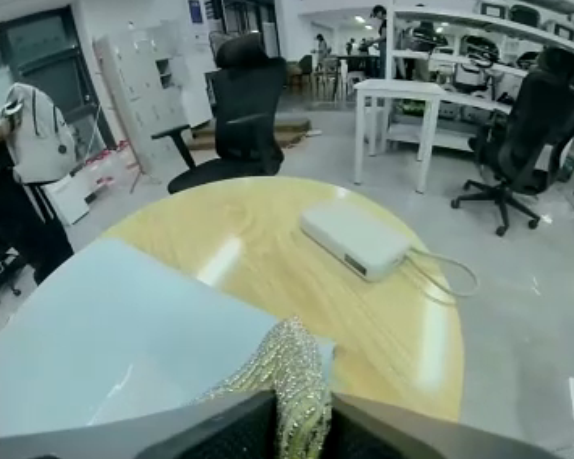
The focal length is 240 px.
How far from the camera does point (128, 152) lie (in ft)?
9.293

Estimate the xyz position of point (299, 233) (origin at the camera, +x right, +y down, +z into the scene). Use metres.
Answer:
(0.018, 0.005, 0.348)

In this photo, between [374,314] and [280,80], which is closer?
[374,314]

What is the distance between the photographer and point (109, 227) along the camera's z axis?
2.145 meters

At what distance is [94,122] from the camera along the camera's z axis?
305.8 cm

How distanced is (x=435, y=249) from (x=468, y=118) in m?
2.548

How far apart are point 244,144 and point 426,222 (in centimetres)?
134.3

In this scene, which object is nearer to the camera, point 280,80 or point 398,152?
point 280,80

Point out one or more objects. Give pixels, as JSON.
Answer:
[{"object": "cloth", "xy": [272, 377]}]

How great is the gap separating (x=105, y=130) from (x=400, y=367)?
448.6cm

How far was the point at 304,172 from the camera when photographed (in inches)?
96.37

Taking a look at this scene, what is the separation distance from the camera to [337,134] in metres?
3.347

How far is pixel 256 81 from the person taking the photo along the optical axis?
53.63 inches

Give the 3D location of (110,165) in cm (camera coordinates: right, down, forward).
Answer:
(-221.6, -87.0, 273.0)

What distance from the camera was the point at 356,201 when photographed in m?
0.404

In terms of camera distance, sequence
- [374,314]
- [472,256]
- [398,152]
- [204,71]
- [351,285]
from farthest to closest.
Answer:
[204,71], [398,152], [472,256], [351,285], [374,314]

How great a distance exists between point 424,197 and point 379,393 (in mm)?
2001

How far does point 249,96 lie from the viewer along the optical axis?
4.594 feet
